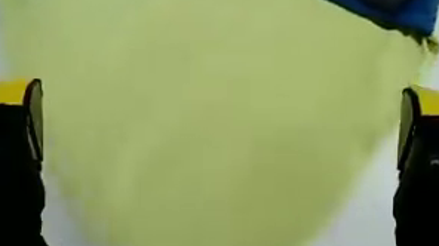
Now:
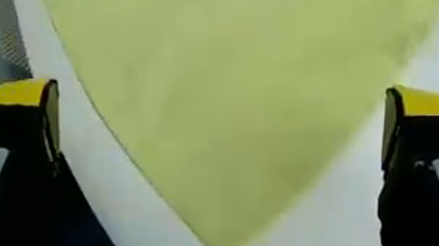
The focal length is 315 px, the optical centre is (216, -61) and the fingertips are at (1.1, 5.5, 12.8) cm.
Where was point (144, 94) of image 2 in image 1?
[116, 180]
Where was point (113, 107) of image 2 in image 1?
[90, 187]
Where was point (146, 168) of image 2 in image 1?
[126, 241]
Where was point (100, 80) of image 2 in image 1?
[75, 162]
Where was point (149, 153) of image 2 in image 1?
[129, 227]
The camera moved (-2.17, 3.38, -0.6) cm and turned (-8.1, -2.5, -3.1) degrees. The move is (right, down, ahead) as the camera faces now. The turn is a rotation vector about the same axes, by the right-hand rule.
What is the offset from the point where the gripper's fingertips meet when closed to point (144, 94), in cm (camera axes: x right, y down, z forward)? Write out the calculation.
In image 1: (116, 180)
Lens distortion: too large to triangulate
Depth by eye ~ 16.7 cm
Right of the camera ~ -4.2 cm
Down from the camera ~ 9.2 cm
Offset = (right, down, depth) - fingertips = (-4.2, 9.2, 16.7) - (1.1, 5.5, 12.8) = (-5.3, 3.7, 3.9) cm
Between the fingers? no
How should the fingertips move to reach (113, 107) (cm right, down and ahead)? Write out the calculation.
In image 1: (90, 187)
Lens distortion: too large to triangulate
Depth by eye ~ 16.3 cm
Right of the camera ~ -6.2 cm
Down from the camera ~ 10.1 cm
Offset = (right, down, depth) - fingertips = (-6.2, 10.1, 16.3) - (1.1, 5.5, 12.8) = (-7.3, 4.6, 3.5) cm
Between the fingers? no
